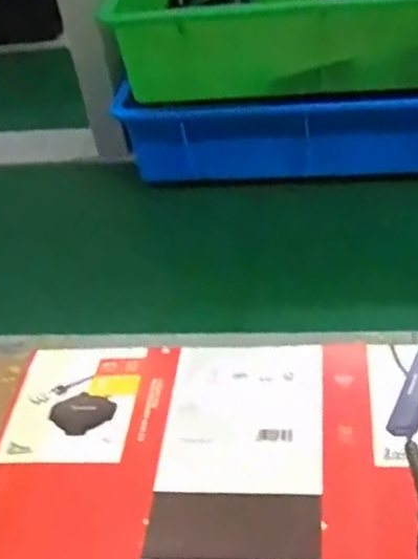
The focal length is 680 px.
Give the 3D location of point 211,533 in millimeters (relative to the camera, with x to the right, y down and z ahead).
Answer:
(1, 171, 450)

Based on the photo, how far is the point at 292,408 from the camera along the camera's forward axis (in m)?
0.515

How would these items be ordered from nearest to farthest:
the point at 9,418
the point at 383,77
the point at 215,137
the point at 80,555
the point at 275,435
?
the point at 80,555 < the point at 275,435 < the point at 9,418 < the point at 383,77 < the point at 215,137

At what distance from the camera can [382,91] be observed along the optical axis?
0.673 meters

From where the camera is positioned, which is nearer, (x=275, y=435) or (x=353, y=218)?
(x=275, y=435)

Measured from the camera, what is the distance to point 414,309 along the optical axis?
638mm

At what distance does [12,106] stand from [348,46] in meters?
0.872

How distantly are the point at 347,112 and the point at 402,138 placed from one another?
65mm

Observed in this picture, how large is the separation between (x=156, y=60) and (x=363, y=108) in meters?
0.210

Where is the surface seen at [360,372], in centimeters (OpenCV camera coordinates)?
(12.1, 7.4, 53.1)

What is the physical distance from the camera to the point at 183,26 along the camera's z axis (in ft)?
2.113

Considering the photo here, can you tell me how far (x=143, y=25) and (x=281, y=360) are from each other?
33.5 centimetres

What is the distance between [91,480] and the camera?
49.0cm

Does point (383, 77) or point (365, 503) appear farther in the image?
point (383, 77)

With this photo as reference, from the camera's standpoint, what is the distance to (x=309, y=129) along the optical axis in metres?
0.722

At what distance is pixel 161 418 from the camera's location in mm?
526

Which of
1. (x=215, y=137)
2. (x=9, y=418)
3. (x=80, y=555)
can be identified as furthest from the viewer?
(x=215, y=137)

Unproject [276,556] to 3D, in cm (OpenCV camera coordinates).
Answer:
(4.3, 18.0, 43.0)

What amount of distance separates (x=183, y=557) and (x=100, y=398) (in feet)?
0.519

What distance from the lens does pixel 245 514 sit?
17.93 inches

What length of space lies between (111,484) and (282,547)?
0.433 feet

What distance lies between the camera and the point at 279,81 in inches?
26.91
